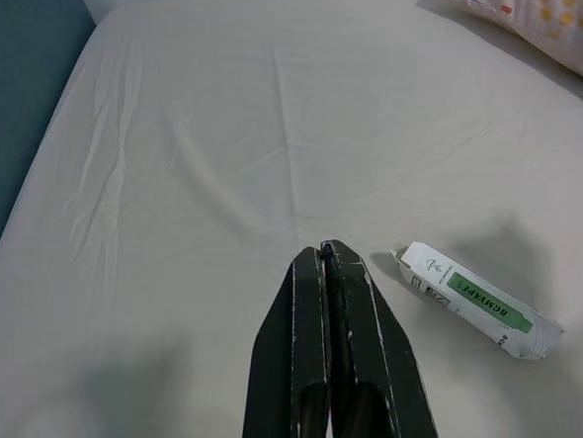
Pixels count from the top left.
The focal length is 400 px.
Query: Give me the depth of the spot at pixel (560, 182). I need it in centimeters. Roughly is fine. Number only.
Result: 43
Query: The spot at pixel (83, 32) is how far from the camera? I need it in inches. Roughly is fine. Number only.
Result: 32
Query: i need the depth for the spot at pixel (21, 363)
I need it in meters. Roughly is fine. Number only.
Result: 0.43
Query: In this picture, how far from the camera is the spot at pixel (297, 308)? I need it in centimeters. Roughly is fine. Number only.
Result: 8
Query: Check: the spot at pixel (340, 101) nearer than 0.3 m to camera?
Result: no
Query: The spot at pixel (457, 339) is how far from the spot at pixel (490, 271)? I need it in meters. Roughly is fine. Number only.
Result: 0.08
